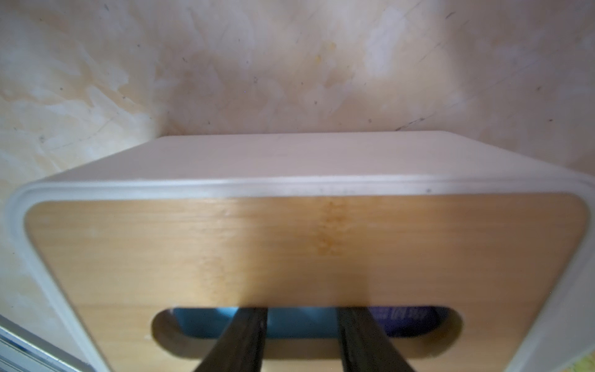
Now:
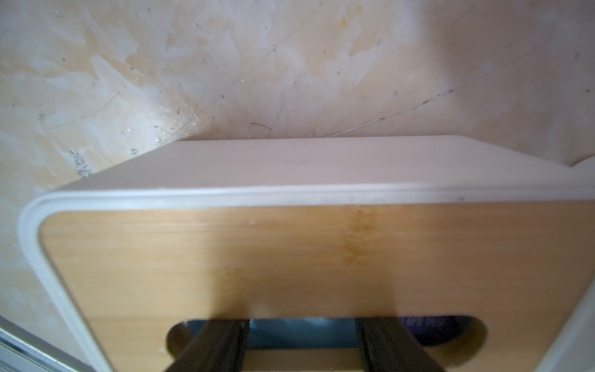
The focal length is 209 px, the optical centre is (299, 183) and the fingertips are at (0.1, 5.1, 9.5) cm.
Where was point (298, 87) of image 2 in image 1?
[278, 115]
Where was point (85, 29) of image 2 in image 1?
[80, 62]
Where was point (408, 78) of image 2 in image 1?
[381, 107]
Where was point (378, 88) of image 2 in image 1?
[353, 117]
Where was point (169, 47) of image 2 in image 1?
[158, 79]
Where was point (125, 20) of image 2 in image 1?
[117, 54]
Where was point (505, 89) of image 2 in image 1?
[473, 117]
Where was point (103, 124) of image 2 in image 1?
[98, 146]
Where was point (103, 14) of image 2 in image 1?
[97, 49]
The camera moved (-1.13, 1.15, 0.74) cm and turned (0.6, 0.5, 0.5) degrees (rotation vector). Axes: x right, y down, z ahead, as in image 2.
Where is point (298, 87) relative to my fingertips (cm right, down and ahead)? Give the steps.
In image 1: (278, 115)
Lens distortion: small
With the camera's turn undone = (278, 115) rotated by (-0.6, -0.5, -0.5) degrees = (276, 118)
Shift in y = 118 - 87 = 31 px
Pixels from centre = 118 - 183 = -65 px
Depth = (focal length * move down - pixels from centre * move ahead) / shift = (209 * 1.15 - (-65) * 0.74) / 31 = (240.35 - (-48.1)) / 31 = 288.45 / 31 = 9.3 cm
Right of the camera: about 0.0 cm
Down from the camera: about -4.0 cm
From the fingertips = (right, down, depth) - fingertips = (0.0, -4.0, 9.3) - (0.1, 5.1, 9.5) = (-0.1, -9.1, -0.2) cm
Would closing now pinch that exact spot? no
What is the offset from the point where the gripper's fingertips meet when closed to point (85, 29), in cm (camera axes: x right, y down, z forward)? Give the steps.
In image 1: (80, 62)
Lens distortion: small
With the camera's turn undone = (80, 62) rotated by (-0.6, -0.5, -0.5) degrees = (76, 66)
Shift in y = 66 - 29 = 37 px
Pixels from centre = 66 - 183 = -117 px
Depth = (focal length * move down - pixels from centre * move ahead) / shift = (209 * 1.15 - (-117) * 0.74) / 37 = (240.35 - (-86.58)) / 37 = 326.93 / 37 = 8.8 cm
Right of the camera: about -9.1 cm
Down from the camera: about -6.1 cm
From the fingertips = (right, down, depth) - fingertips = (-9.1, -6.1, 8.8) - (0.1, 5.1, 9.5) = (-9.2, -11.2, -0.7) cm
Would closing now pinch that exact spot? no
